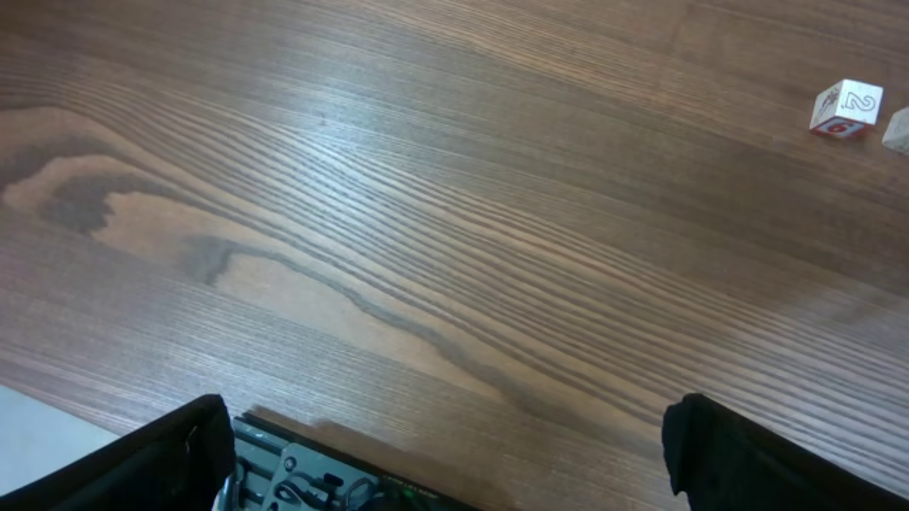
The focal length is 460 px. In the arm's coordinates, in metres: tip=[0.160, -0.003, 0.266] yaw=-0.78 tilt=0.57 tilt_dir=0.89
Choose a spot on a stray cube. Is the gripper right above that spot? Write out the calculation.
Stray cube: at (847, 105)
Where the gripper would land: (475, 338)
Offset right in the image ≈ 0.280 m
Offset up in the image ≈ 0.179 m
Image right, in the arm's axes = (cos(yaw), sin(yaw)) = (cos(-0.78), sin(-0.78)) = (0.711, -0.703)
Image up, in the arm's axes = (-sin(yaw), cos(yaw)) = (0.703, 0.711)
Move = offset right × image right + offset up × image up = 0.280 × (0.711, -0.703) + 0.179 × (0.703, 0.711) = (0.325, -0.070) m
New position = tip + move = (0.160, -0.003) + (0.325, -0.070) = (0.485, -0.073) m
Length of the move = √(0.325² + (-0.070)²) = 0.332 m
Lined up (within 0.02 m)? 0.332 ≥ 0.02, so no
